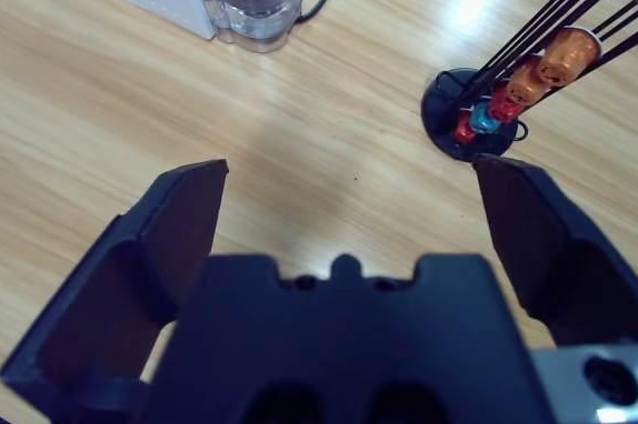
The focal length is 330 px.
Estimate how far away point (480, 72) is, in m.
0.343
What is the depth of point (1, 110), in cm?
30.4
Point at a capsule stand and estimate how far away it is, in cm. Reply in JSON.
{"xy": [442, 96], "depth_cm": 36.6}
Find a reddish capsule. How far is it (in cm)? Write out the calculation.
Pixel: (505, 109)
Edge pixels: (493, 95), (515, 117)
Apparent size = sqrt((515 - 493)^2 + (117 - 95)^2) = 31 px
Actual size: about 2.5 cm
Distance from the camera = focal length * actual size / apparent size = 330 * 2.5 / 31 = 26.6 cm
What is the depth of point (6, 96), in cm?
30.7
